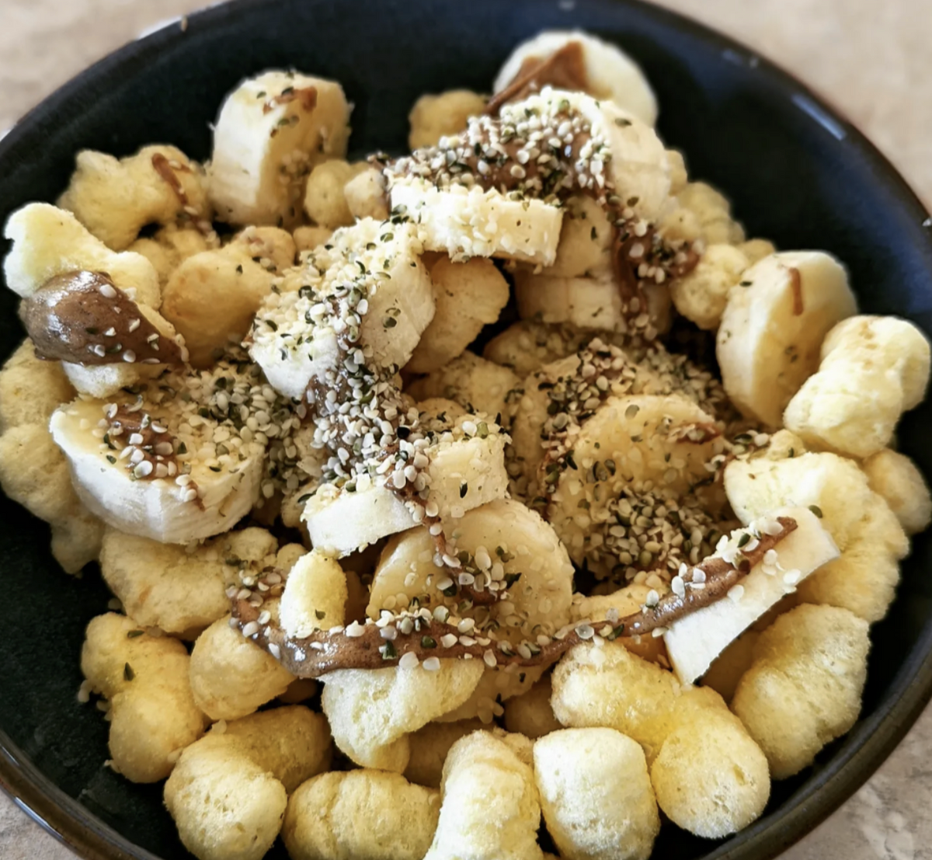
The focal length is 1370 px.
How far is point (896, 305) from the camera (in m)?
0.236
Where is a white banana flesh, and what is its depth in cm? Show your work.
Position in the image: (158, 493)
Opposite edges: (52, 436), (244, 514)
Span in pixels = √((244 - 52)² + (514 - 436)²) = 207 px
Physical span ≈ 3.2 cm
Depth = focal length × physical span / span in pixels = 1370 × 3.2 / 207 = 21.2 cm
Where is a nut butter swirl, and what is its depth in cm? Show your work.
Position in the image: (488, 647)
Opposite edges: (274, 656), (796, 526)
Span in pixels = √((796 - 274)² + (656 - 526)²) = 538 px
Physical span ≈ 7.8 cm
Depth = focal length × physical span / span in pixels = 1370 × 7.8 / 538 = 19.9 cm
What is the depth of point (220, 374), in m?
0.225
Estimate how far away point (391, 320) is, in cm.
21.3
